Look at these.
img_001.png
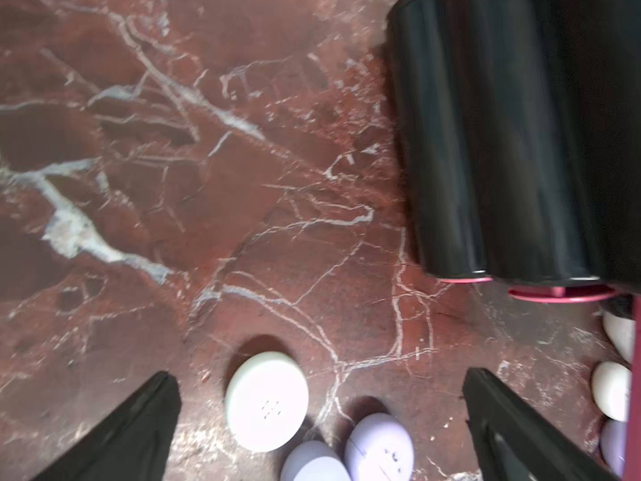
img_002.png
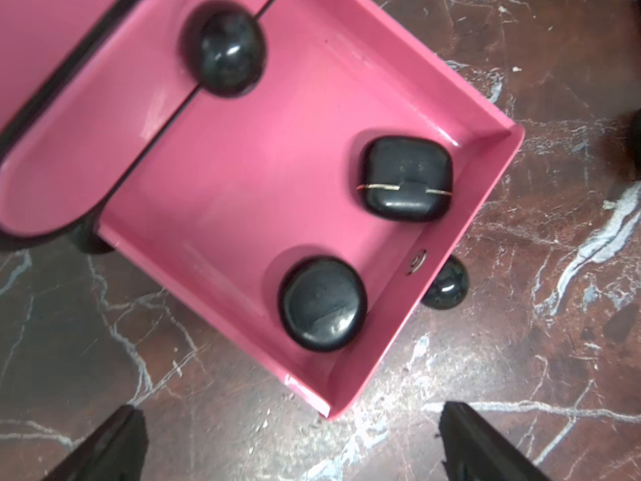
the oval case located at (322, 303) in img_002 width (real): 46 mm.
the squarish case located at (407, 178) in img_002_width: 49 mm.
